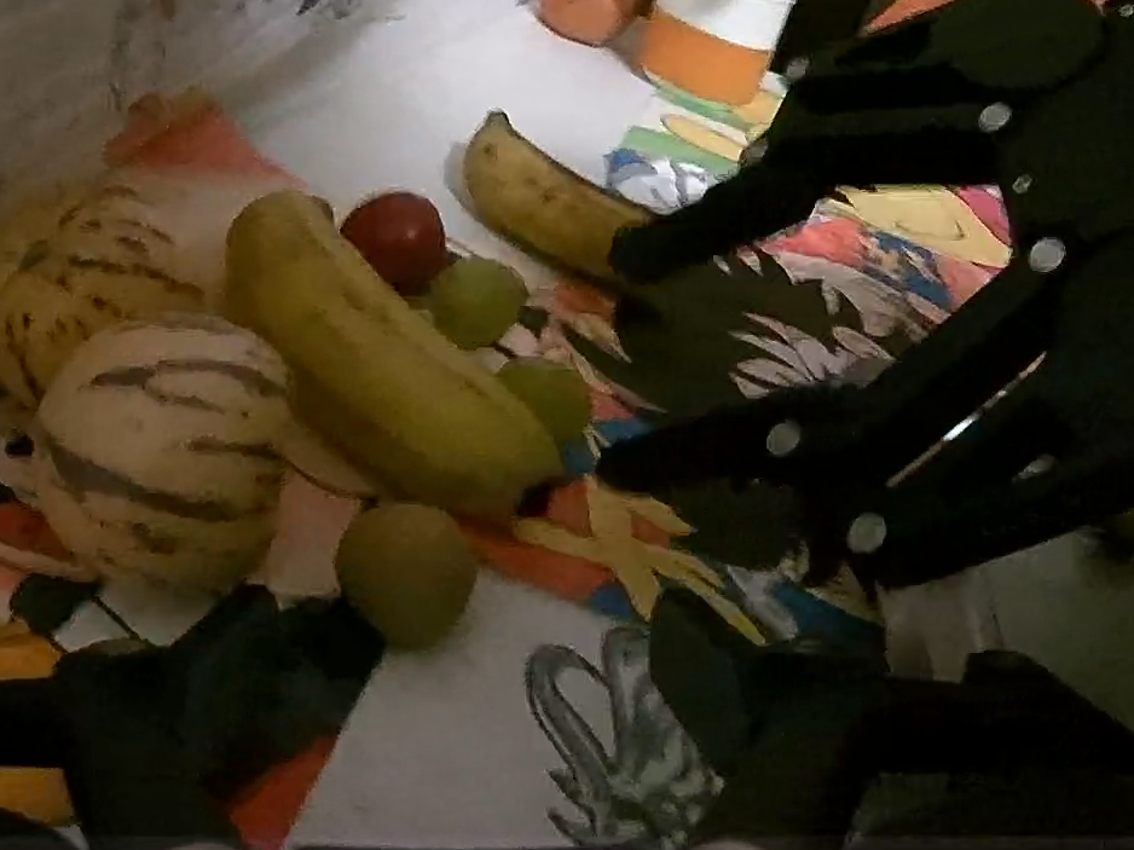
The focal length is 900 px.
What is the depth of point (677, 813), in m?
0.149
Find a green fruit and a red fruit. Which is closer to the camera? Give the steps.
Green fruit: at (406, 567), depth ≈ 16.1 cm
Red fruit: at (393, 229), depth ≈ 25.3 cm
Compare the depths: 16.1 < 25.3
Closer: green fruit
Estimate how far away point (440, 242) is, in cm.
25.9
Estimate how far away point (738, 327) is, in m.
0.305
